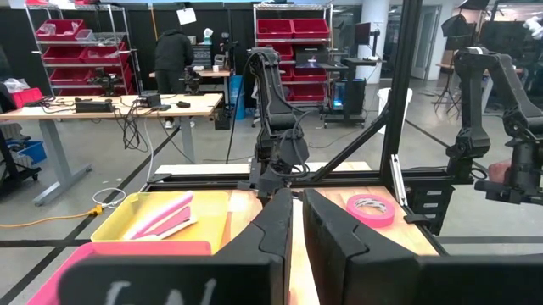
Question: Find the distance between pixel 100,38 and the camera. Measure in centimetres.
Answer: 376.9 cm

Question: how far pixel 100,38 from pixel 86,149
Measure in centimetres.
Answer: 159.9 cm

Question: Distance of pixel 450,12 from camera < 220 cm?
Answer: no

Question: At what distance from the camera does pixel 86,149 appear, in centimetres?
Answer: 338.5 cm

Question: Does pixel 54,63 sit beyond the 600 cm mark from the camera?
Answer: no

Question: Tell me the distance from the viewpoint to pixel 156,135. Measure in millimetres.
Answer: 3708 mm

